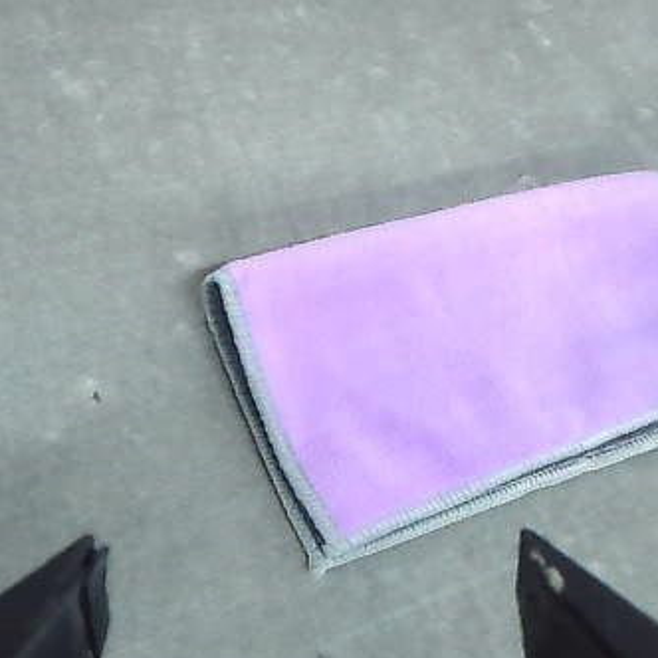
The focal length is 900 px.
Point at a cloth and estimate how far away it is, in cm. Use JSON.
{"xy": [444, 363], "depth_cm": 36.6}
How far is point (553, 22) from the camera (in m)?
0.488
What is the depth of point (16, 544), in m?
0.300
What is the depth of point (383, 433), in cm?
34.5
